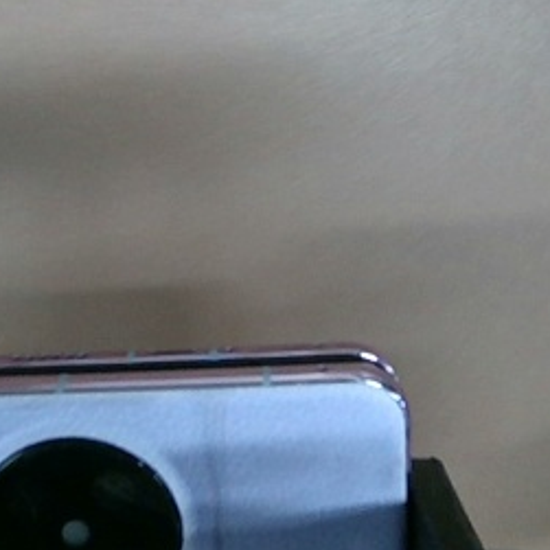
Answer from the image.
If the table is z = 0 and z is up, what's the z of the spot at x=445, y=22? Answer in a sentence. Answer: Its height is 0.0 cm.
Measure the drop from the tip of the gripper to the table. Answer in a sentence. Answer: The drop is 5.6 cm.
